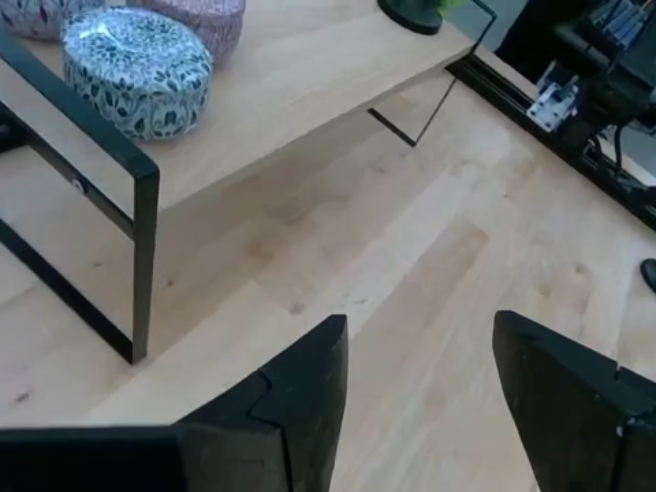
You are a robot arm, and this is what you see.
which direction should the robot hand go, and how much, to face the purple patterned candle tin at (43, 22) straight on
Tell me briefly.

Move 17.4 centimetres to the left and 8.7 centimetres up.

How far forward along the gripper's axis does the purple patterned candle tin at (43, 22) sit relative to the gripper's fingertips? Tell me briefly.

Approx. 14.3 centimetres.

